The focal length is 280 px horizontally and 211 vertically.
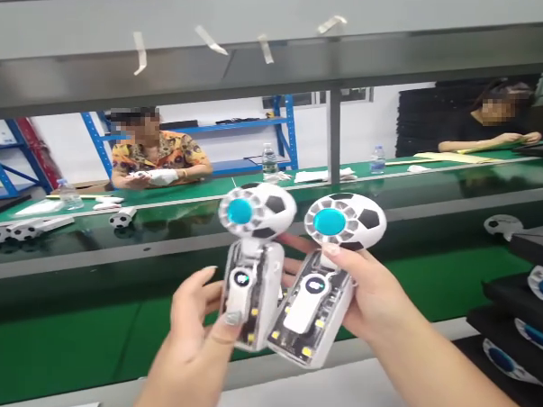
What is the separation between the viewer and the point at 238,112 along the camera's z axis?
3.31 meters

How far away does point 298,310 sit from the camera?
0.22 m

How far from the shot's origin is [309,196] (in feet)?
4.17

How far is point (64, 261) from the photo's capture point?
637 millimetres

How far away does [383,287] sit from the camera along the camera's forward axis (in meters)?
0.21

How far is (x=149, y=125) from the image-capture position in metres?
1.34

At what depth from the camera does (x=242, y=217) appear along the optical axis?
8.97 inches

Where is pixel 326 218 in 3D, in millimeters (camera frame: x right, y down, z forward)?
(44, 16, 229)

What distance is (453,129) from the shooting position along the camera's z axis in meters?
1.82

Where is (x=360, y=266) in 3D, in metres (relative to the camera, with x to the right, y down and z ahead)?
(0.066, 0.063, 0.215)

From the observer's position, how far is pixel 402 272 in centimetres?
75.2

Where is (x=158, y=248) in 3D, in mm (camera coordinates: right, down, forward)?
(-294, 157, 722)
